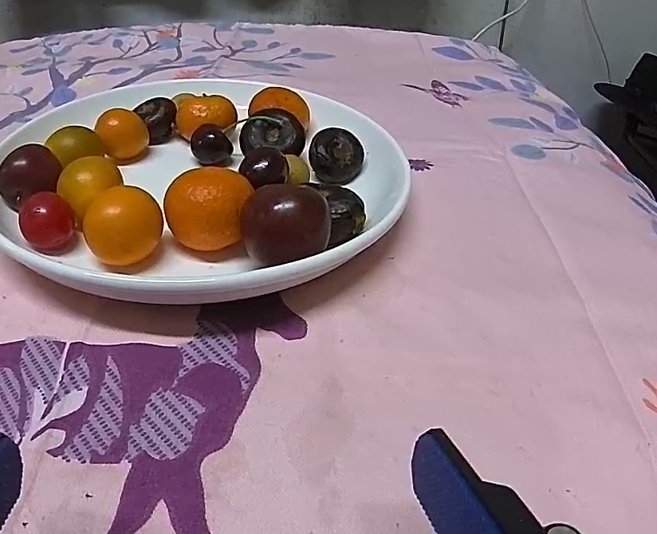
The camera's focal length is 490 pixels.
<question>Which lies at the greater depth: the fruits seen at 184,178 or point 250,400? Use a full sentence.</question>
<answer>Between the fruits seen at 184,178 and point 250,400, the one lying at greater depth is the fruits seen at 184,178.</answer>
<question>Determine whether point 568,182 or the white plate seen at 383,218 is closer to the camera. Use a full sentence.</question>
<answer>Comparing point 568,182 with the white plate seen at 383,218, the nearer to the camera is the white plate seen at 383,218.</answer>
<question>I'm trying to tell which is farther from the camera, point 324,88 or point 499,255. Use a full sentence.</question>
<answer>Between point 324,88 and point 499,255, the greater distance from the camera belongs to point 324,88.</answer>
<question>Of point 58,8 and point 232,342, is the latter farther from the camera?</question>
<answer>Nope.</answer>
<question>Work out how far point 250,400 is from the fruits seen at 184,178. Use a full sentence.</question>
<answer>Point 250,400 and the fruits seen at 184,178 are 11.1 cm apart.</answer>
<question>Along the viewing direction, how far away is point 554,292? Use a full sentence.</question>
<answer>From where the picture was taken, point 554,292 is about 25.0 cm away.</answer>
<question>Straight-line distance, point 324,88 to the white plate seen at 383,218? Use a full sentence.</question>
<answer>The vector from point 324,88 to the white plate seen at 383,218 has a length of 27.9 cm.</answer>
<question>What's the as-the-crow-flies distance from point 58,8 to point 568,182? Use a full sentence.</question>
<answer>The real-world distance between point 58,8 and point 568,182 is approximately 115.6 cm.</answer>
